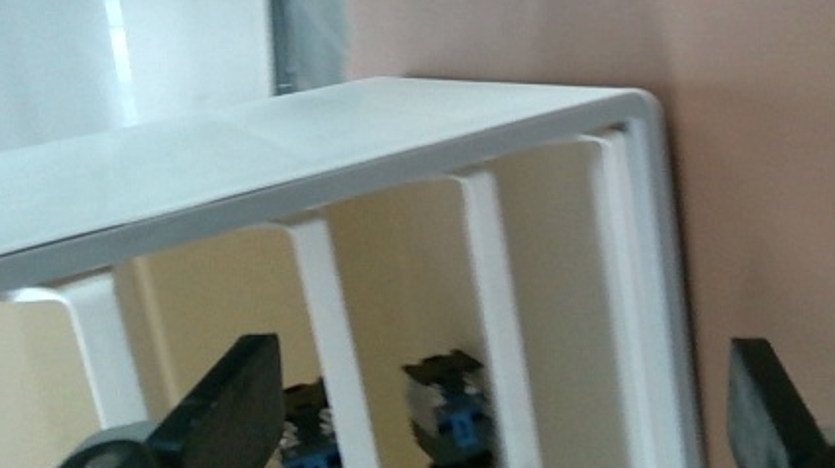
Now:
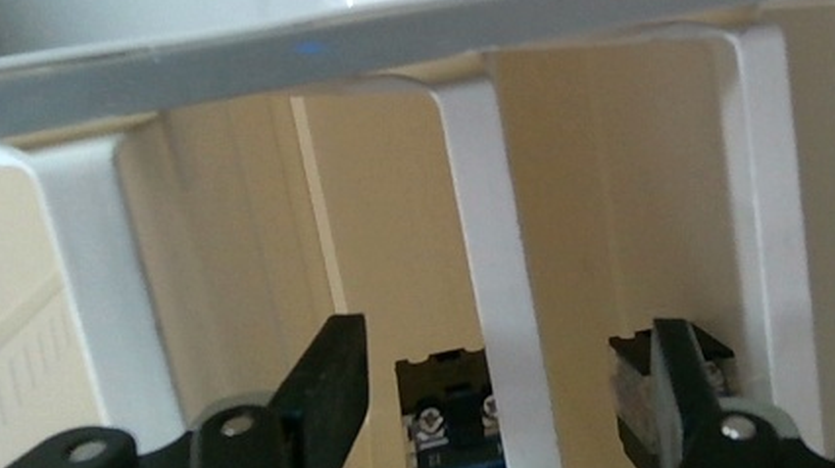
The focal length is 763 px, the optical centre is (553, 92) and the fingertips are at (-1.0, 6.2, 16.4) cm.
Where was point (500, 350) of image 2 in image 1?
[332, 379]
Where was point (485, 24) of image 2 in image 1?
[317, 193]
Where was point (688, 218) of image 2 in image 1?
[450, 282]
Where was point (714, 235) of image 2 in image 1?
[465, 293]
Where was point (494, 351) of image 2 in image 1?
[329, 380]
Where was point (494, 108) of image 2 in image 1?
[326, 235]
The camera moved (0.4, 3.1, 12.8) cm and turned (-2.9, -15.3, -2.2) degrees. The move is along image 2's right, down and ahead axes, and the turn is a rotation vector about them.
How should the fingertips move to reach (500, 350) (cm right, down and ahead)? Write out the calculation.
In image 1: (332, 379)
Lens distortion: small
With the camera's turn undone = (332, 379) rotated by (2.9, 15.3, 2.2) degrees = (534, 321)
Shift in x = 534 − 500 = 34 px
Pixels from centre = 534 − 553 = -19 px
Depth = (focal length × move right − pixels from centre × move ahead) / shift = (763 × 0.4 − (-19) × 12.8) / 34 = (305.2 − (-243.2)) / 34 = 548.4 / 34 = 16.1 cm
Right of the camera = (x − centre x) × depth / focal length = (500 − 553) × 16.1 / 763 = -1.1 cm
Down from the camera = (y − centre y) × depth / focal length = (350 − 92) × 16.1 / 763 = 5.4 cm
Offset = (right, down, depth) − fingertips = (-1.1, 5.4, 16.1) − (-1.0, 6.2, 16.4) = (-0.1, -0.8, -0.3) cm
Between the fingers? yes
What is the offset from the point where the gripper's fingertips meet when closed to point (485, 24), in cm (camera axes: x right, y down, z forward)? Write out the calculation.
In image 1: (317, 193)
Lens distortion: small
With the camera's turn undone = (317, 193) rotated by (2.9, 15.3, 2.2) degrees = (526, 145)
Shift in y = 145 − 24 = 121 px
Pixels from centre = 145 − 92 = 53 px
Depth = (focal length × move down − pixels from centre × move ahead) / shift = (763 × 3.1 − 53 × 12.8) / 121 = (2365.3 − 678.4) / 121 = 1686.9 / 121 = 13.9 cm
Right of the camera = (x − centre x) × depth / focal length = (485 − 553) × 13.9 / 763 = -1.2 cm
Down from the camera = (y − centre y) × depth / focal length = (24 − 92) × 13.9 / 763 = -1.2 cm
Offset = (right, down, depth) − fingertips = (-1.2, -1.2, 13.9) − (-1.0, 6.2, 16.4) = (-0.2, -7.4, -2.5) cm
Between the fingers? no
